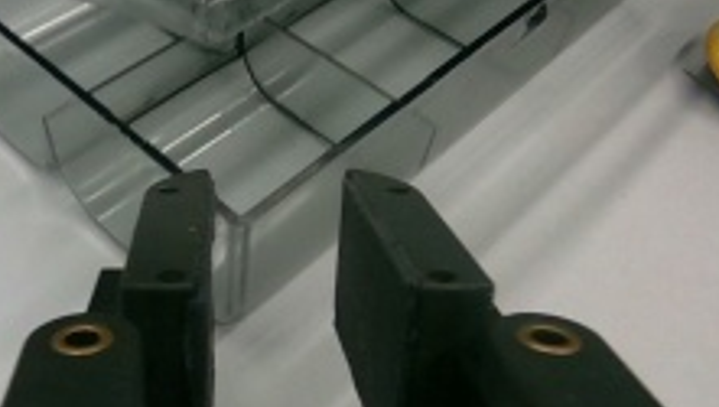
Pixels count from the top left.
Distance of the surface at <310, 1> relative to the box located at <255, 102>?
4 cm
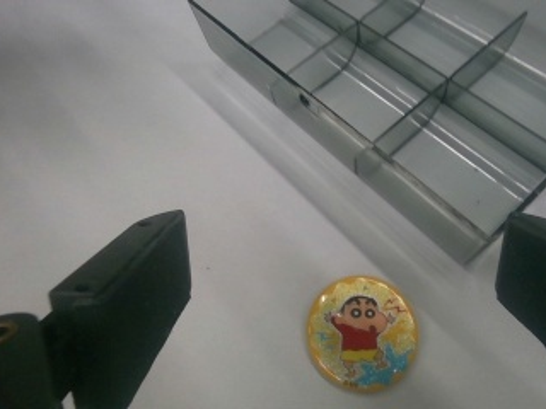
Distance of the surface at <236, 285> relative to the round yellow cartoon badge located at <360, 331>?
6 cm
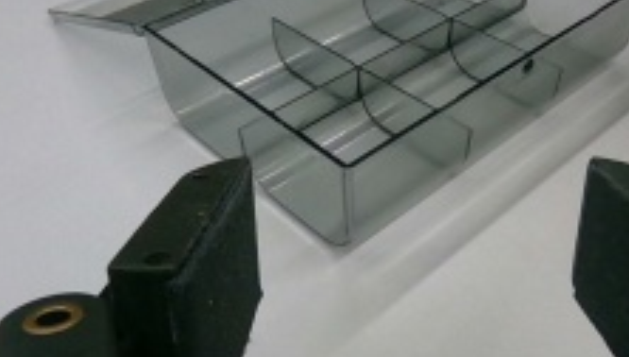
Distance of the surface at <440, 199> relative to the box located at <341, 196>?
6 cm
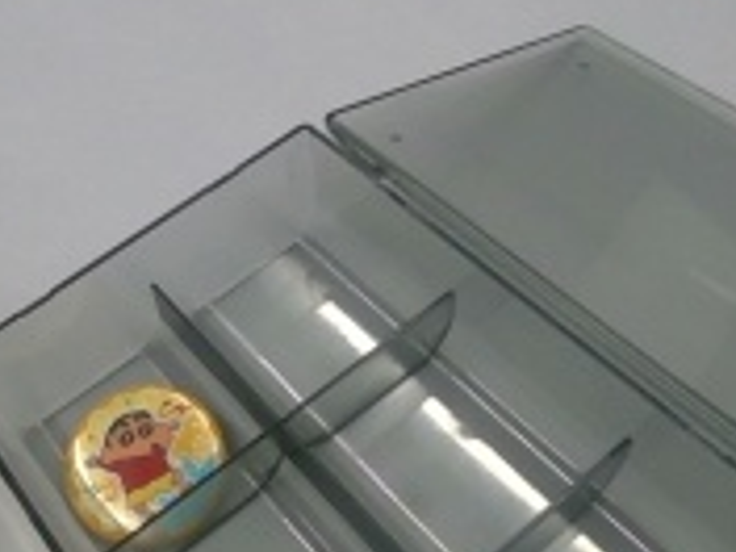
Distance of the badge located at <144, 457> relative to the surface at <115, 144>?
14 cm
